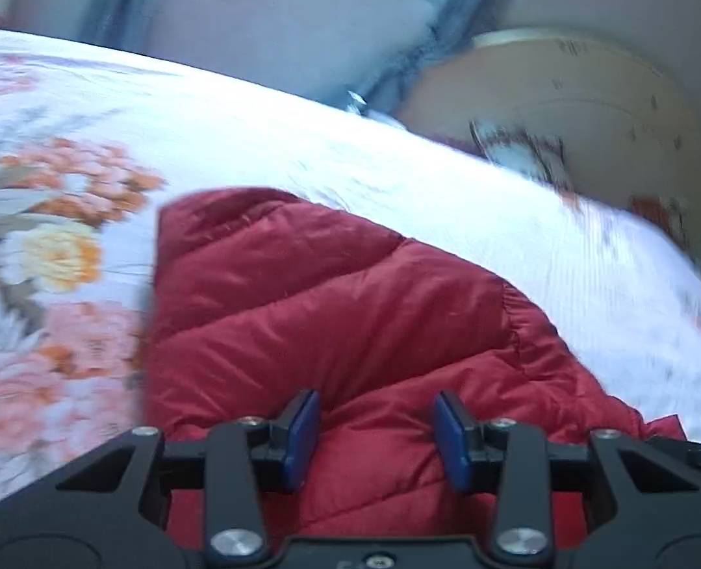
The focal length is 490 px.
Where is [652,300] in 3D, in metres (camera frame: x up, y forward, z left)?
(-0.021, 0.559, -0.404)

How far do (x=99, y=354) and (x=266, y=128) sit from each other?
317 millimetres

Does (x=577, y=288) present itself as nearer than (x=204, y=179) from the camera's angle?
No

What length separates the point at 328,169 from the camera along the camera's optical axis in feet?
1.456

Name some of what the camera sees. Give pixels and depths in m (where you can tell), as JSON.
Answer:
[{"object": "round cream board", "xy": [555, 108], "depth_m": 1.430}, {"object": "red quilted jacket", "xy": [341, 317]}]

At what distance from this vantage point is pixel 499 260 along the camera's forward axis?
0.444 m

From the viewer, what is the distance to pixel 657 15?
1237 mm

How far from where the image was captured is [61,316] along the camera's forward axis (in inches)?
8.21

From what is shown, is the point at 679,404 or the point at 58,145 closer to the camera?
the point at 58,145

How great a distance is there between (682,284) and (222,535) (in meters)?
0.831

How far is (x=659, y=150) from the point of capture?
1.600 m

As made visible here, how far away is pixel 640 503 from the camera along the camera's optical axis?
0.205 ft

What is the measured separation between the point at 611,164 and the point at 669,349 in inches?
55.10

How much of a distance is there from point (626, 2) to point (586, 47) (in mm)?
244

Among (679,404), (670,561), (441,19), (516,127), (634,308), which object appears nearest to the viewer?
(670,561)

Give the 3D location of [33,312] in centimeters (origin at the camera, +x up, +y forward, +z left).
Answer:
(-1.4, 20.1, 15.6)

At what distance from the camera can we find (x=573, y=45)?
4.222 ft

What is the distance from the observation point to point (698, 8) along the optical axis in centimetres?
120.4
